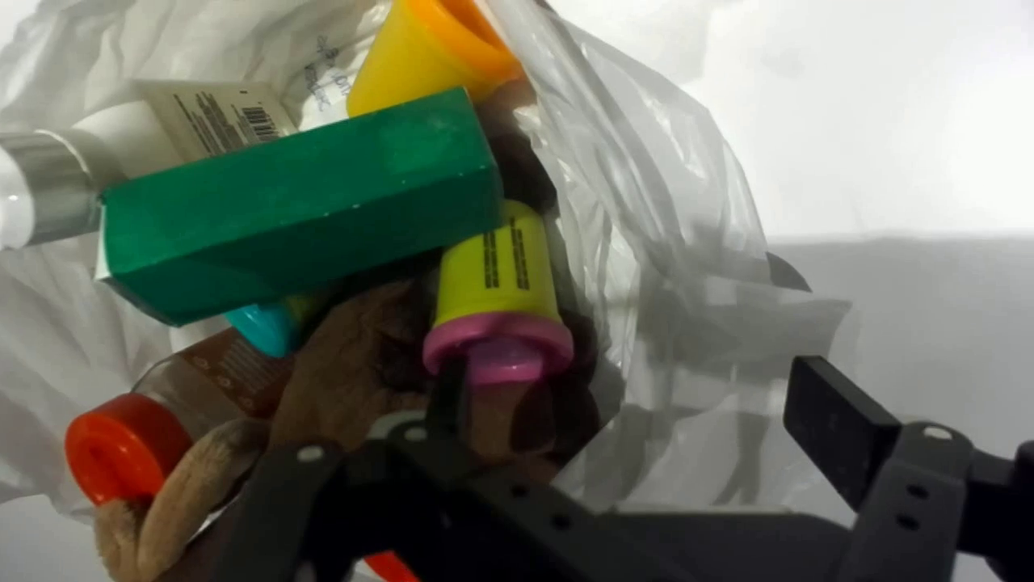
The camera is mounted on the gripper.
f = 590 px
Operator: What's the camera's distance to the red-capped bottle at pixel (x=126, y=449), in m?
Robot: approx. 0.192m
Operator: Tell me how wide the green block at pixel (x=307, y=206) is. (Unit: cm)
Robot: approx. 4.7cm
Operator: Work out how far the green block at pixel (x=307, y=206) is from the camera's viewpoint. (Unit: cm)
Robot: approx. 16.9cm
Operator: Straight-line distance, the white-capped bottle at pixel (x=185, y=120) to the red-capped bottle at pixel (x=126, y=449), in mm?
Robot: approx. 111mm
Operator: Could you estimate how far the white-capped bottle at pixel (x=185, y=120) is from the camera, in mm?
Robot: approx. 202mm
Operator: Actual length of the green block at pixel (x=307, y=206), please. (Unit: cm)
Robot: approx. 11.4cm
